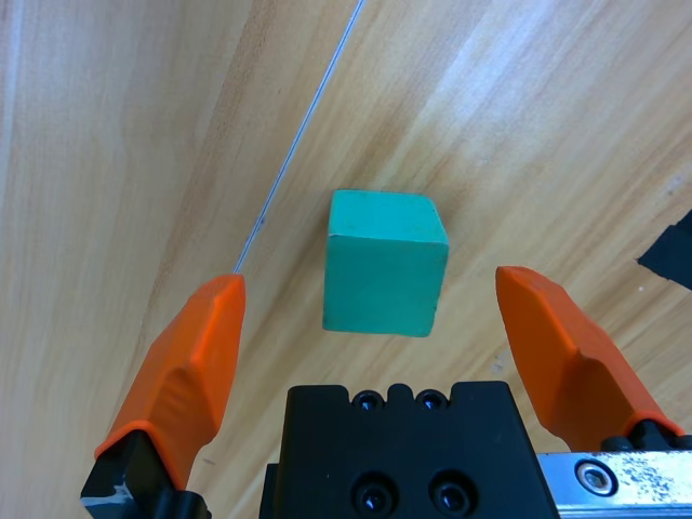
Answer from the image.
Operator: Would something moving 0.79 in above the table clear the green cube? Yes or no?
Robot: no
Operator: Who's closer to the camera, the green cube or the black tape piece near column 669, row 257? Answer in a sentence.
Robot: Looking at the green cube and the black tape piece near column 669, row 257, what sits nearer the lens is the green cube.
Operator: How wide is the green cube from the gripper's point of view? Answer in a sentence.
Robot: A grasp on the green cube requires a jaw opening of about 1.6 in.
